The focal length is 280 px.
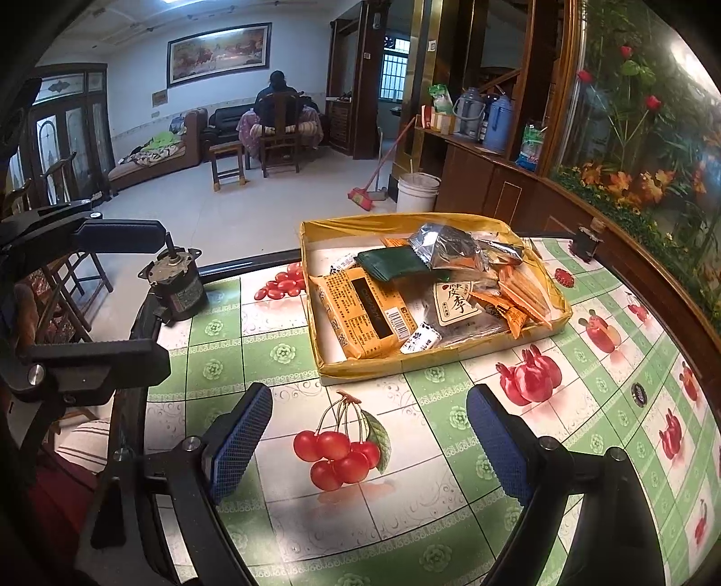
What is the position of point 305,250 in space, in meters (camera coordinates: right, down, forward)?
(-0.068, -0.065, 0.293)

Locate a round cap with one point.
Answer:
(639, 393)

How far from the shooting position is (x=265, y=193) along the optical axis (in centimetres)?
235.7

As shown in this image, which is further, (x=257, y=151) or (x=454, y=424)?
(x=257, y=151)

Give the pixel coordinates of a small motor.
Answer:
(177, 284)

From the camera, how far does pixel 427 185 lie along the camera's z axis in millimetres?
1777

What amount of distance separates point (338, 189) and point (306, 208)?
1.739 ft

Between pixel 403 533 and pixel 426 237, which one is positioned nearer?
pixel 403 533

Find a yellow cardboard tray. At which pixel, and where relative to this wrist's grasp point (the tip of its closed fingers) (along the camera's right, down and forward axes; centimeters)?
[397,368], offset (2.3, 1.0, 9.3)

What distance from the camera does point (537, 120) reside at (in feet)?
3.40

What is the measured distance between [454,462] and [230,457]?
0.17 meters

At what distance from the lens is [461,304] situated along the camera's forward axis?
0.787ft

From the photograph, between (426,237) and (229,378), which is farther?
(426,237)

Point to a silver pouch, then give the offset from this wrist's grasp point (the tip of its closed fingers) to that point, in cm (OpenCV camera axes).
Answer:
(446, 246), offset (7.6, -9.9, 13.0)

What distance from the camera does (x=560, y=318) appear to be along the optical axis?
9.98 inches

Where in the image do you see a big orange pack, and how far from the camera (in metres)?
[361,316], 0.238 metres

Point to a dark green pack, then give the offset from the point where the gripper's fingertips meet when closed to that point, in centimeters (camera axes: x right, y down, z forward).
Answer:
[392,264], offset (2.2, -7.9, 12.4)

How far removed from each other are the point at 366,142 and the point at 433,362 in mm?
3828

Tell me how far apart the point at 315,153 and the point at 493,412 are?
4203 mm

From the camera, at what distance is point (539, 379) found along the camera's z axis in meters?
0.24

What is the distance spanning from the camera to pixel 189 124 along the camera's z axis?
279.9 centimetres

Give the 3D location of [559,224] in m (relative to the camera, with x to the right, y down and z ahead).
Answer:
(0.926, -0.419, 1.068)

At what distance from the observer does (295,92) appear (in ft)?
7.21
